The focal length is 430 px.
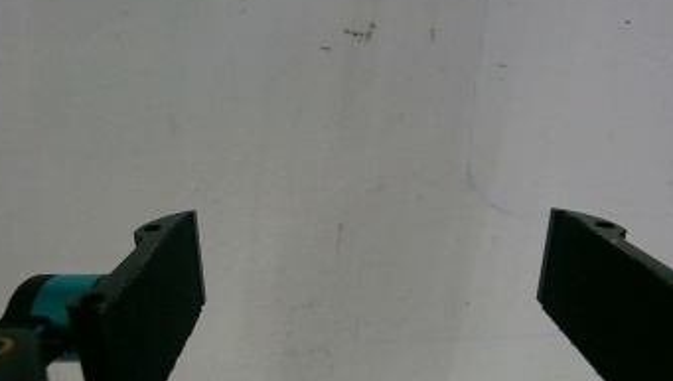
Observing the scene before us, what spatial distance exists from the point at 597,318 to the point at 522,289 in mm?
165

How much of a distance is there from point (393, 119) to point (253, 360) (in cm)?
14.2

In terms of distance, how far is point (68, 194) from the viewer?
0.620ft

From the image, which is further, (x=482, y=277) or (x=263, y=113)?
(x=482, y=277)

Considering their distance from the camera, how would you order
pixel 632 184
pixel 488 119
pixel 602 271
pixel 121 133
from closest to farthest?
pixel 602 271
pixel 121 133
pixel 488 119
pixel 632 184

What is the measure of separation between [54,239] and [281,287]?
0.352 feet

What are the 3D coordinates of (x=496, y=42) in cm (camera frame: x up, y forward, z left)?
(7.2, 21.5, -7.8)

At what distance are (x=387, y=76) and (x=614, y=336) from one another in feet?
0.50

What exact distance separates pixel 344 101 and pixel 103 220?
0.409 feet

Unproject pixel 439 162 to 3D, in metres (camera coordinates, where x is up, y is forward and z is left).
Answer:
(0.014, 0.219, -0.052)

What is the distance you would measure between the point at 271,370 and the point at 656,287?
19.1 centimetres

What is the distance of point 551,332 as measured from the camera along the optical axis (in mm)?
251

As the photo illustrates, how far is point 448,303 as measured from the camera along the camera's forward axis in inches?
9.22

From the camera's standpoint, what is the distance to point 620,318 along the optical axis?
3.17 inches

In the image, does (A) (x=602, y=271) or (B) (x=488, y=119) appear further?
(B) (x=488, y=119)

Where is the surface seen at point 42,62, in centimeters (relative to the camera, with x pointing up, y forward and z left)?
(5.4, 17.9, 12.4)

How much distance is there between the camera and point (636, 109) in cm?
23.6

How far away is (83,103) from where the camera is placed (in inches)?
7.25

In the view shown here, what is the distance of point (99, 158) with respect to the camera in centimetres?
18.9

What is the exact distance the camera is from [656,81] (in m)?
0.23

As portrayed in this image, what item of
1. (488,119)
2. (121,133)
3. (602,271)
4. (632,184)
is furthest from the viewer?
(632,184)

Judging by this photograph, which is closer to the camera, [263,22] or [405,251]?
[263,22]

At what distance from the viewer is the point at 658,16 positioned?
0.23 metres
